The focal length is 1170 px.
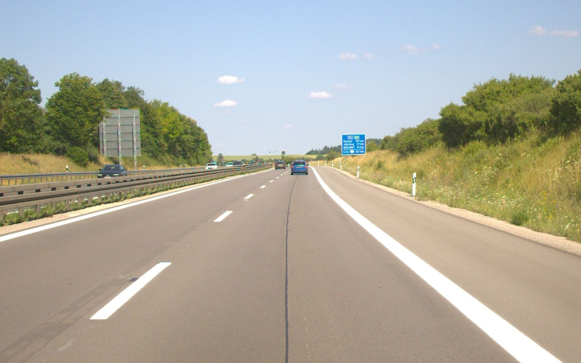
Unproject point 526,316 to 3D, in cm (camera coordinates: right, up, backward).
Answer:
(232, -133, -1150)

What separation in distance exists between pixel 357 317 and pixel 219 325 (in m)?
1.40

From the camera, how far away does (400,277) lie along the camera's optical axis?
50.8ft

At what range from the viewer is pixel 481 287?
14.2 meters

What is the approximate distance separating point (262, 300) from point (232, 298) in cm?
39

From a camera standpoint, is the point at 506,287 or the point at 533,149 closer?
the point at 506,287

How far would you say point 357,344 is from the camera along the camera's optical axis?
9.77 metres

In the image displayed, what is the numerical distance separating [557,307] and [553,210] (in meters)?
18.2

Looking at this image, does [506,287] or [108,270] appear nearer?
[506,287]

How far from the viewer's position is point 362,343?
1003 centimetres

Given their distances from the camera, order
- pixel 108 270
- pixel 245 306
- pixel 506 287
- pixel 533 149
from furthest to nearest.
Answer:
pixel 533 149, pixel 108 270, pixel 506 287, pixel 245 306

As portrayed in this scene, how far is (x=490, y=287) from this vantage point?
1416 centimetres

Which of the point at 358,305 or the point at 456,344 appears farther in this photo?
the point at 358,305

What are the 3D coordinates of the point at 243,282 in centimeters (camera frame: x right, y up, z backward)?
(-59, -126, -1456)

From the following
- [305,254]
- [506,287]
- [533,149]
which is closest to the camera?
[506,287]

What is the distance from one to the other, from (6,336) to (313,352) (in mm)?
2696

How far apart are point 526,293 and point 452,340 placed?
12.9 feet

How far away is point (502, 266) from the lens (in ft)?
56.0

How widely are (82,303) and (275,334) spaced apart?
295 cm

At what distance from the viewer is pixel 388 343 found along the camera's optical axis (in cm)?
980

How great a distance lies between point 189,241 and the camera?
21.8 meters

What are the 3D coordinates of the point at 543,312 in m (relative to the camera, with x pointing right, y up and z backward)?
(2.58, -1.33, -11.87)

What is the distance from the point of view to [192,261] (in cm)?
1753
